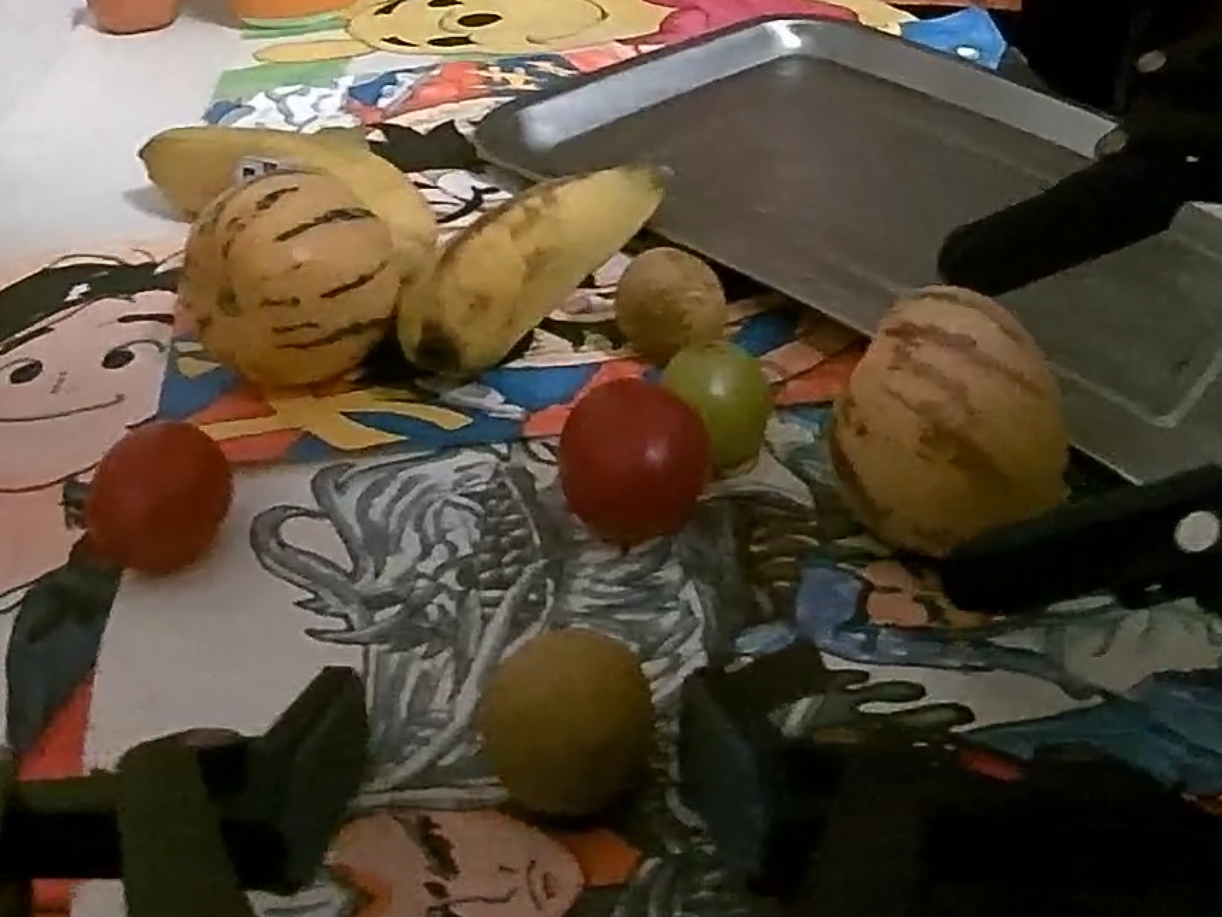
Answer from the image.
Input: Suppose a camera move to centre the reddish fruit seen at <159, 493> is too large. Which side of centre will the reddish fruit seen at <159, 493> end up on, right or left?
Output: Right
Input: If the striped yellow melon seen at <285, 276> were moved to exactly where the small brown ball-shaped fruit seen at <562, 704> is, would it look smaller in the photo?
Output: No
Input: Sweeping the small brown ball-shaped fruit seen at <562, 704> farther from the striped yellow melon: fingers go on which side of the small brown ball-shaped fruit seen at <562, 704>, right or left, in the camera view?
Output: Left
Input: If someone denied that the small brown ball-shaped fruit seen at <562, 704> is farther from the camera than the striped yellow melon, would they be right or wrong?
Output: Right
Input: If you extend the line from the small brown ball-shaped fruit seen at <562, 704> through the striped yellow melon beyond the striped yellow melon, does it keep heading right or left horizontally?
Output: Left
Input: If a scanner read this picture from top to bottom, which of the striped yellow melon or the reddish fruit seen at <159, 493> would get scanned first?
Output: The striped yellow melon
